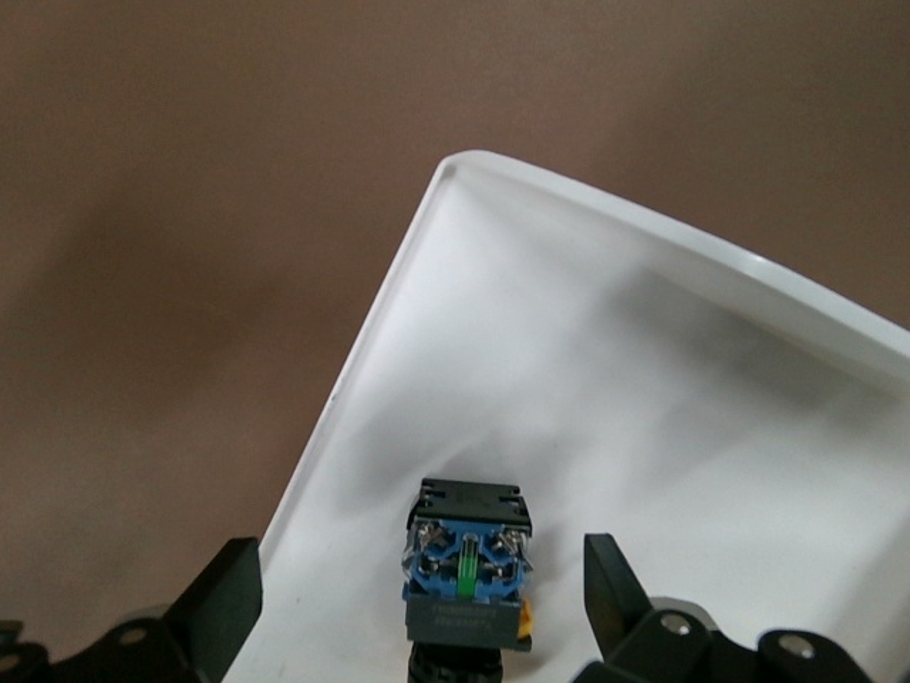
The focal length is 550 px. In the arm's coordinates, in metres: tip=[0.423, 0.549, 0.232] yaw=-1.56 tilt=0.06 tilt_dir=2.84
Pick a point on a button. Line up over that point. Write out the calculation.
Button: pixel (469, 578)
Going straight down, the gripper lands at: (422, 544)
Gap right in the picture ≈ 0.014 m
Gap up in the picture ≈ -0.005 m
Picture right, in the arm's axes = (cos(yaw), sin(yaw)) = (cos(-1.56), sin(-1.56)) = (0.011, -1.000)
Picture up, in the arm's axes = (-sin(yaw), cos(yaw)) = (1.000, 0.011)
Move = gap right × picture right + gap up × picture up = 0.014 × (0.011, -1.000) + (-0.005) × (1.000, 0.011) = (-0.005, -0.014) m
New position = tip + move = (0.423, 0.549) + (-0.005, -0.014) = (0.418, 0.535) m
Length of the move = √((-0.005)² + (-0.014)²) = 0.015 m
Lined up before moving (within 0.02 m)? 0.015 < 0.02, so yes
